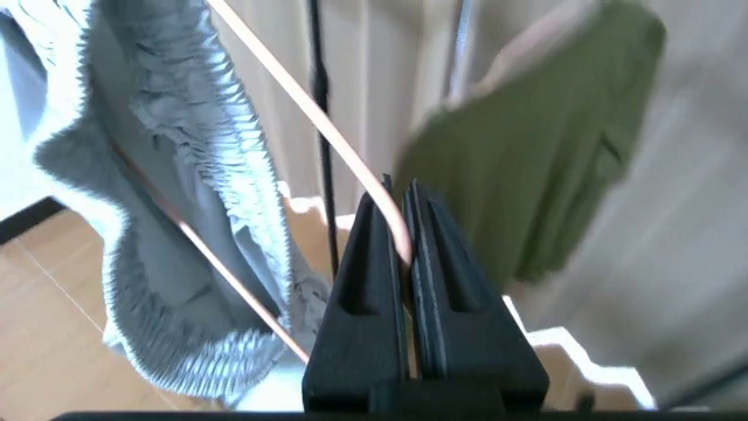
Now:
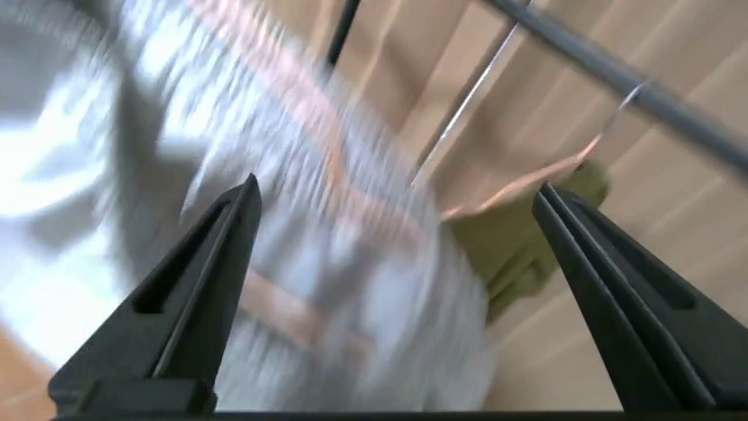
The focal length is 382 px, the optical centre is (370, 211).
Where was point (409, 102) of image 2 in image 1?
[409, 37]
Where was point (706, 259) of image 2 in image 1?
out of view
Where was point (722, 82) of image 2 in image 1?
out of view
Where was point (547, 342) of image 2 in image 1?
[645, 221]
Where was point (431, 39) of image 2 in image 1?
out of view
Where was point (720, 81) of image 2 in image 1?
out of view
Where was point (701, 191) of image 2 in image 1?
out of view
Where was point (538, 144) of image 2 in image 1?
[555, 18]
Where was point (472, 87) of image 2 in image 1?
out of view
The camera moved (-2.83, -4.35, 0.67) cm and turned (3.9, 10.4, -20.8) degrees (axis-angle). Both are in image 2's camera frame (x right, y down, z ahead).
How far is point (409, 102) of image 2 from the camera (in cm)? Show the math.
Same point in image 1: (409, 37)
Lens distortion: small
Without the rotation = (409, 37) rotated by (-3.9, -10.4, 20.8) degrees = (393, 81)
Disparity in y = 81 − 102 = -21 px
Pixels from centre = 81 − 211 = -130 px
Depth = (focal length × move down − pixels from centre × move ahead) / disparity = (382 × (-4.35) − (-130) × 0.67) / (-21) = (-1661.7 − (-87.1)) / (-21) = -1574.6 / (-21) = 75.0 cm
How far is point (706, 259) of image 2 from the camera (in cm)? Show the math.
Same point in image 1: out of view, so can't triangulate
Depth by eye ≈ 60.9 cm
